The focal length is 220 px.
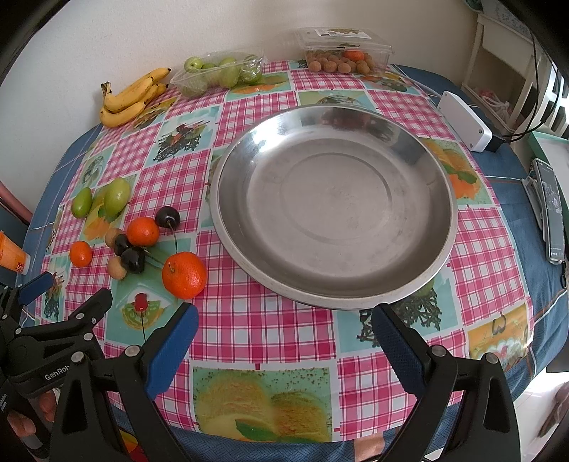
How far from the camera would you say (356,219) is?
198 millimetres

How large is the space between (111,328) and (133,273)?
7.4cm

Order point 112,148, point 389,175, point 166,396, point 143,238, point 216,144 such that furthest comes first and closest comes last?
point 112,148 → point 216,144 → point 389,175 → point 143,238 → point 166,396

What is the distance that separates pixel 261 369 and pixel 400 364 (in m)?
0.115

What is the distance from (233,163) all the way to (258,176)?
0.031 m

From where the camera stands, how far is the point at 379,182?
0.212 m

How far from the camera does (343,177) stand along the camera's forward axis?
219mm

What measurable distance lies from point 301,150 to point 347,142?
2.30 inches

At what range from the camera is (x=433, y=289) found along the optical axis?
0.160m

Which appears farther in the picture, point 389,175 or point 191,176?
point 191,176

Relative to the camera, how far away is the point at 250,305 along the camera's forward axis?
0.176 m

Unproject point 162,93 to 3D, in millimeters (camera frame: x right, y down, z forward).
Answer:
(-317, -394, 404)

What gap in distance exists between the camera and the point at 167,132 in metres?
0.304

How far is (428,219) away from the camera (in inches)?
7.08

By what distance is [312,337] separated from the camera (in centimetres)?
16.0

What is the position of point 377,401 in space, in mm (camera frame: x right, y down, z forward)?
(75, 124, 128)

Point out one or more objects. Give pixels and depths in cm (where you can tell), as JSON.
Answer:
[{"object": "open tray", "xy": [217, 75], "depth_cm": 29.9}, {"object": "metal dish", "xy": [441, 256], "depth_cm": 13.9}, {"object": "lidded punnet", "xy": [343, 48]}]

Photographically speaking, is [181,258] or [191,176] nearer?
[181,258]
